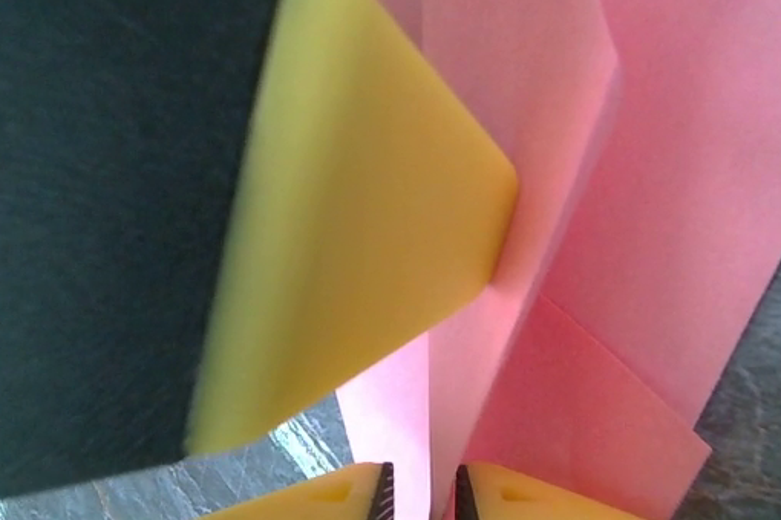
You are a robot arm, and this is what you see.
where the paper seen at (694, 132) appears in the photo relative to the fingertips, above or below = above
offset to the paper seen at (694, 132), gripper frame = right by 3 centimeters, up by 5 centimeters, forward by 1 centimeter
